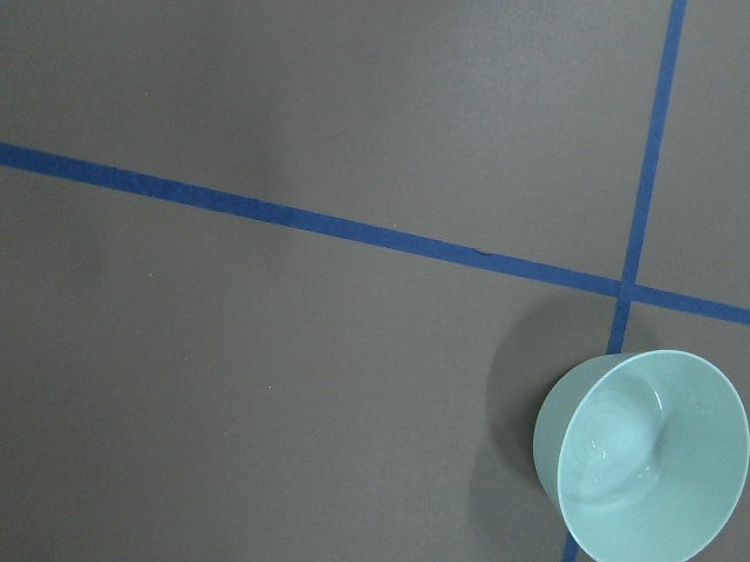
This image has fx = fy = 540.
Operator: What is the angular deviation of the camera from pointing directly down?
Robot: about 14 degrees
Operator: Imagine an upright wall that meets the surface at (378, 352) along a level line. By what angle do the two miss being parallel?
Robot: about 90 degrees
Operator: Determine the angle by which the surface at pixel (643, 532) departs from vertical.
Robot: about 20 degrees
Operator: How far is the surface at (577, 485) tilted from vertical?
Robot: about 79 degrees
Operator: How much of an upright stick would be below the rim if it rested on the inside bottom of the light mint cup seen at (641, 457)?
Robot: about 4.1 cm
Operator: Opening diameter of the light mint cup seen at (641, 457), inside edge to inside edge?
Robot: about 11.2 cm
